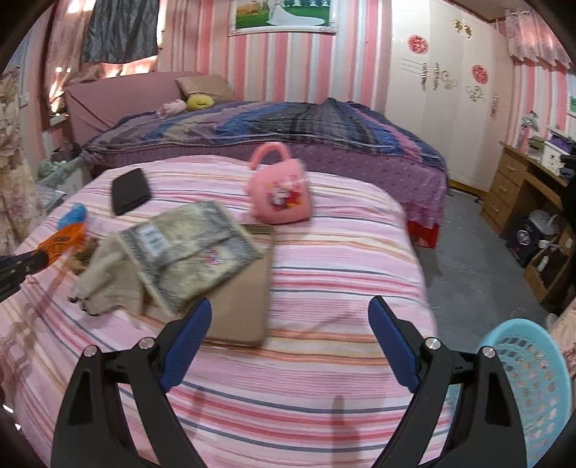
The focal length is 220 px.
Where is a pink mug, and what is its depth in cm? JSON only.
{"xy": [279, 194], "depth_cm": 24.9}
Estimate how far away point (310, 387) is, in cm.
12.8
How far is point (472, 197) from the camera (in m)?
1.829
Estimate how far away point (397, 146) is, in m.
0.730
